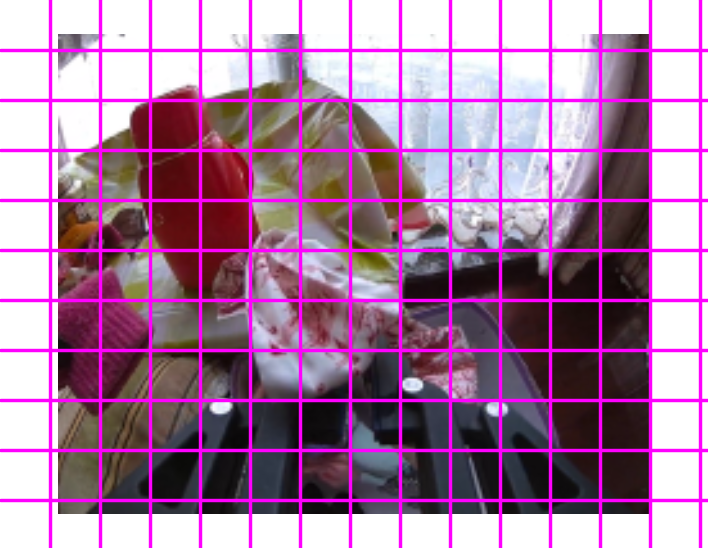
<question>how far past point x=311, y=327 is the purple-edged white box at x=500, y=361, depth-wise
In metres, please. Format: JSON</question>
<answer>{"value_m": 0.211}</answer>
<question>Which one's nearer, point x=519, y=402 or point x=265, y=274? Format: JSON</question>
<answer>{"value": "point x=265, y=274"}</answer>
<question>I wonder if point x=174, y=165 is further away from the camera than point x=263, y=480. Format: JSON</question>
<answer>{"value": true}</answer>
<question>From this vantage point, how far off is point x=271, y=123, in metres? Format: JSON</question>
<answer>{"value_m": 0.539}</answer>
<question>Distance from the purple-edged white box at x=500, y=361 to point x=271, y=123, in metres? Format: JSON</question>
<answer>{"value_m": 0.629}</answer>
